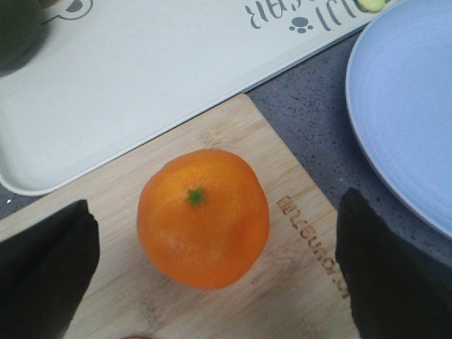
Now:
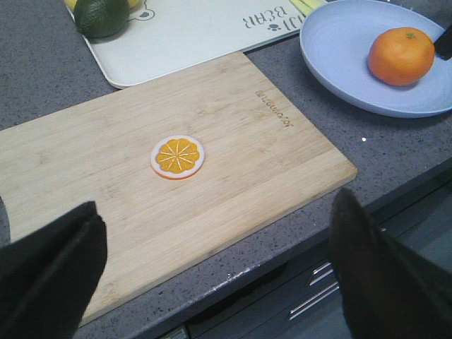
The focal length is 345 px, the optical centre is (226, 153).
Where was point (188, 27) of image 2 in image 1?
[148, 31]
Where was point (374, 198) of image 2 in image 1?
out of view
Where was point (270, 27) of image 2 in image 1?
[293, 26]
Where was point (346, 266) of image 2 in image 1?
on the gripper
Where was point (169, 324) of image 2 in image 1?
out of view
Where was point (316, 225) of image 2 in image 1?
out of view
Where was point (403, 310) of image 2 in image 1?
on the gripper
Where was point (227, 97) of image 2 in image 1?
hidden
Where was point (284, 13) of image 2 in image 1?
out of view
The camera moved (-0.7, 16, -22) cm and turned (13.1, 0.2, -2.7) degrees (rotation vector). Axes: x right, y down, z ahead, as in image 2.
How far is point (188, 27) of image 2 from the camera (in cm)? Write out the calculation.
Match in image 1: (148, 31)
Lens distortion: small
Without the rotation = (148, 31) rotated by (-13.1, -0.2, 2.7) degrees = (155, 111)
Shift in y = 111 − 27 = 84 px
Pixels from centre = 111 − 153 = -42 px
Depth = (focal length × move down − pixels from centre × move ahead) / shift = (345 × 16 − (-42) × (-22)) / 84 = (5520 − 924) / 84 = 4596 / 84 = 54.7 cm
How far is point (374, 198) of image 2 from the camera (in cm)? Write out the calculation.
Match in image 1: out of view, so can't triangulate
Depth ≈ 35.4 cm
